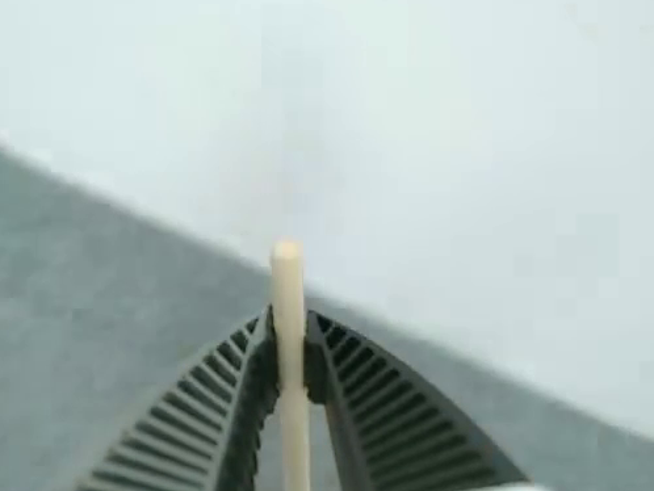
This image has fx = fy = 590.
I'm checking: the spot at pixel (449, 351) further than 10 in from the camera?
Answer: yep
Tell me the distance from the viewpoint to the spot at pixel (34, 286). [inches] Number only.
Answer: 15.6
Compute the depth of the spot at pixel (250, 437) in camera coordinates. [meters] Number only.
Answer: 0.102
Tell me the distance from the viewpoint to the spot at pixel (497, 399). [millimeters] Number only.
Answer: 604
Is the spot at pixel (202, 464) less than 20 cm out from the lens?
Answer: yep
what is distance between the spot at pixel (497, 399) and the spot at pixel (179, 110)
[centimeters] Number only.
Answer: 41.7
